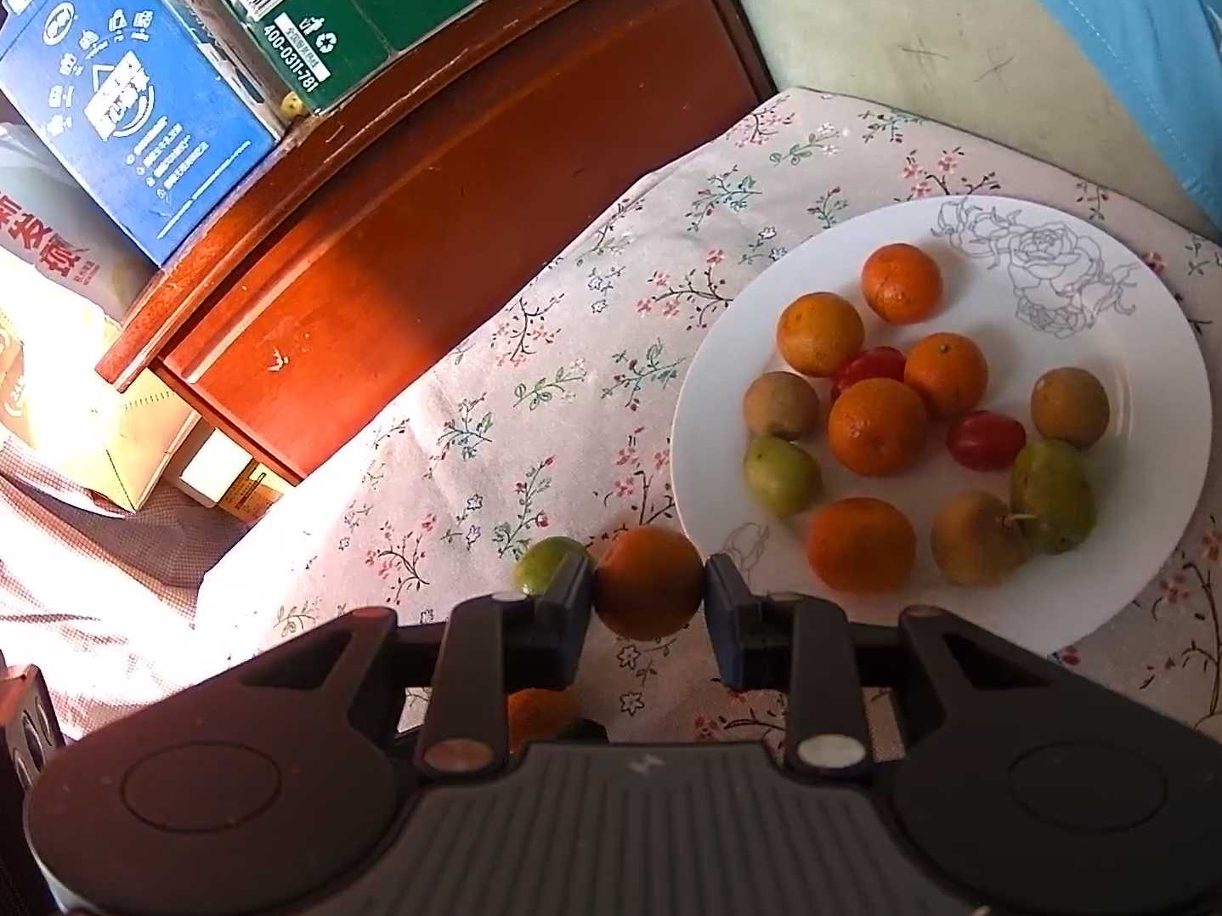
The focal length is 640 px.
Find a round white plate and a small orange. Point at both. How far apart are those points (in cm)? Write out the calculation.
Round white plate: at (1163, 376), depth: about 15.8 cm
Small orange: at (649, 589), depth: about 12.8 cm
Offset across the image: about 17.9 cm
Depth offset = 15.8 - 12.8 = 3.0 cm
Straight-line distance = sqrt(offset across the image^2 + depth offset^2) = sqrt(17.9^2 + 3.0^2) = 18.1 cm
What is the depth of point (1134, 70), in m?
0.156
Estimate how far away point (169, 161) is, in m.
0.323
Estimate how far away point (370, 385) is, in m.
0.398
